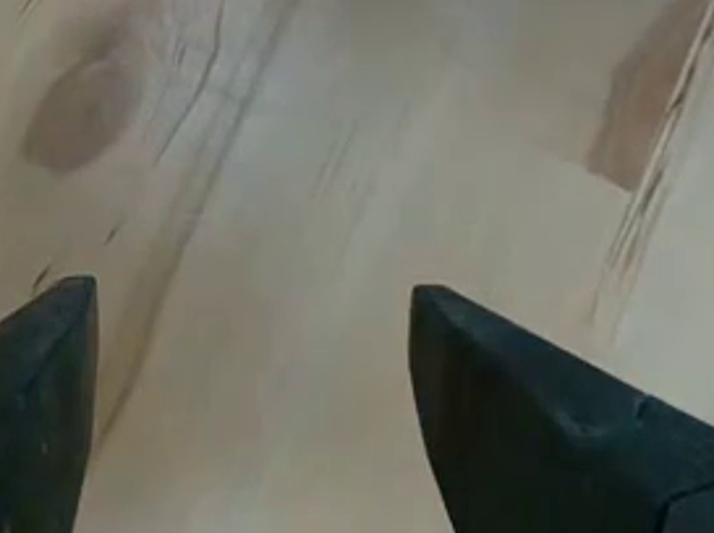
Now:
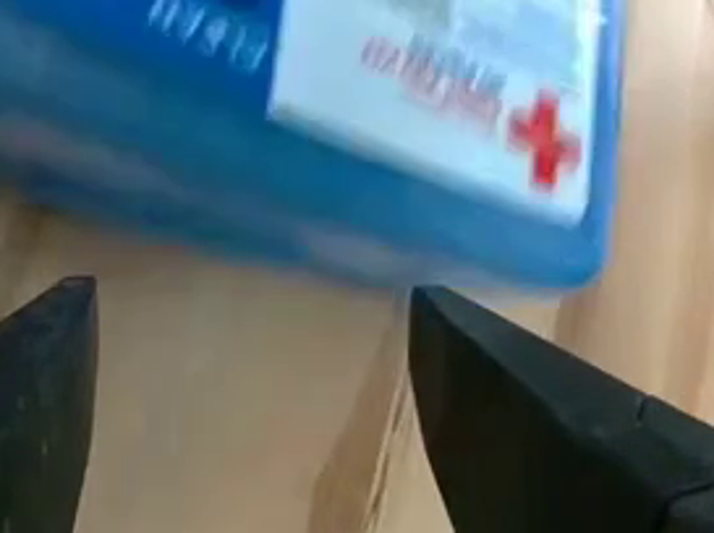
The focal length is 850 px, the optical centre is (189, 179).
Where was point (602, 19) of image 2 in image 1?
out of view
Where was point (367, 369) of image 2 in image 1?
out of view
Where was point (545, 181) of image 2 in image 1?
out of view
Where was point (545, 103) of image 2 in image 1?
out of view
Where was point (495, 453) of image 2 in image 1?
on the gripper
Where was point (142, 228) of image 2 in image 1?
out of view
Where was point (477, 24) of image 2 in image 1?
out of view
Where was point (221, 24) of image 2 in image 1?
out of view
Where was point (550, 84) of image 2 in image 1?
out of view
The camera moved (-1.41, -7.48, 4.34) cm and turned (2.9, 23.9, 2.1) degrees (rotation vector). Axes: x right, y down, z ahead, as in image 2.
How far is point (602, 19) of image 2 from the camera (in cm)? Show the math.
In image 1: out of view, so can't triangulate
Depth ≈ 16.6 cm
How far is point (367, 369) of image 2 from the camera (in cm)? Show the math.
In image 1: out of view, so can't triangulate
Depth ≈ 17.4 cm
